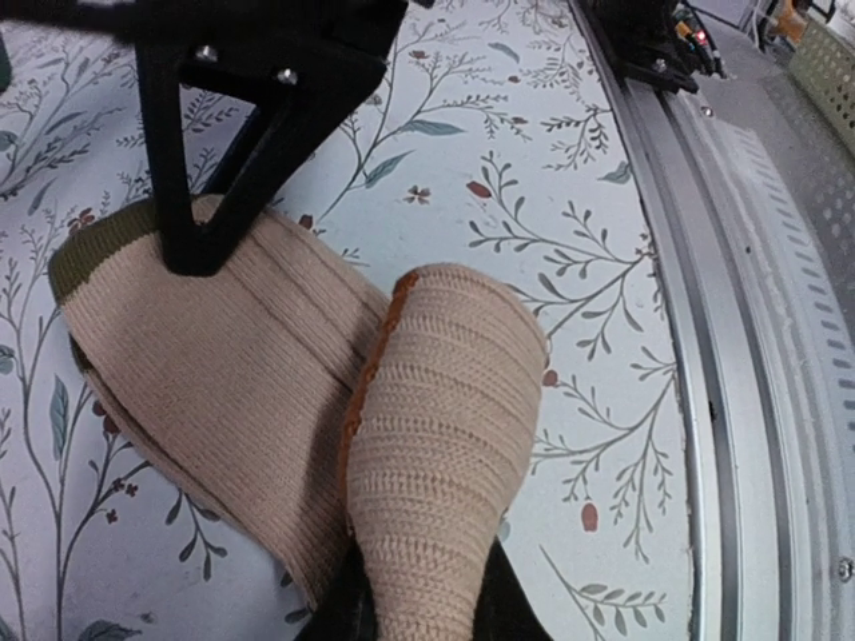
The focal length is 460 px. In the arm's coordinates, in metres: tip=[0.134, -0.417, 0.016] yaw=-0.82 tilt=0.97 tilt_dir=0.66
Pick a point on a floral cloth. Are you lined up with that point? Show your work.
Floral cloth: pixel (482, 160)
Where the gripper would land if it went straight down: (425, 544)
Error right in the picture ≈ 0.027 m
Error up in the picture ≈ 0.151 m
Picture right, in the arm's axes = (cos(yaw), sin(yaw)) = (cos(-0.82), sin(-0.82)) = (0.682, -0.731)
Picture up, in the arm's axes = (-sin(yaw), cos(yaw)) = (0.731, 0.682)
Move = error right * picture right + error up * picture up = 0.027 * (0.682, -0.731) + 0.151 * (0.731, 0.682) = (0.129, 0.083) m
New position = tip + move = (0.134, -0.417) + (0.129, 0.083) = (0.263, -0.334) m
Length of the move = sqrt(0.129^2 + 0.083^2) = 0.153 m
Lined up (within 0.02 m)? 0.153 >= 0.02, so no
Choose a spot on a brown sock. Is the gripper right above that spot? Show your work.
Brown sock: pixel (227, 373)
Where the gripper would land if it went straight down: (425, 544)
Error right in the picture ≈ -0.054 m
Error up in the picture ≈ 0.042 m
Picture right, in the arm's axes = (cos(yaw), sin(yaw)) = (cos(-0.82), sin(-0.82)) = (0.682, -0.731)
Picture up, in the arm's axes = (-sin(yaw), cos(yaw)) = (0.731, 0.682)
Move = error right * picture right + error up * picture up = -0.054 * (0.682, -0.731) + 0.042 * (0.731, 0.682) = (-0.006, 0.068) m
New position = tip + move = (0.134, -0.417) + (-0.006, 0.068) = (0.128, -0.349) m
Length of the move = sqrt((-0.006)^2 + 0.068^2) = 0.068 m
Lined up (within 0.02 m)? 0.068 >= 0.02, so no
